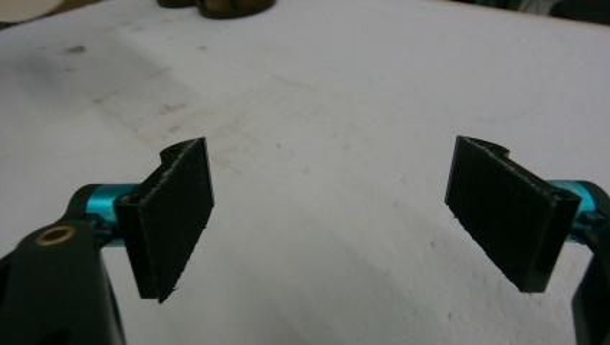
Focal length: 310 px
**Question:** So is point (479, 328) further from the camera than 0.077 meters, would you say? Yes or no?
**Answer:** Yes.

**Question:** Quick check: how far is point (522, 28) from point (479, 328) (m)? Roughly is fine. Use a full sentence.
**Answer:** The real-world distance between point (522, 28) and point (479, 328) is approximately 0.31 meters.

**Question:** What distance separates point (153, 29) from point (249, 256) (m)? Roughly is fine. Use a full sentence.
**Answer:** Measured point to point, point (153, 29) and point (249, 256) are 0.36 meters apart.

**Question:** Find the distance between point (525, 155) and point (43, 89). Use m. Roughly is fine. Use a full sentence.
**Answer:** Measured in 3D, the distance from point (525, 155) to point (43, 89) is 0.40 meters.

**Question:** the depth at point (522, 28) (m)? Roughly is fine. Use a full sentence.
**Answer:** Measured from the camera, point (522, 28) is 0.30 meters away.

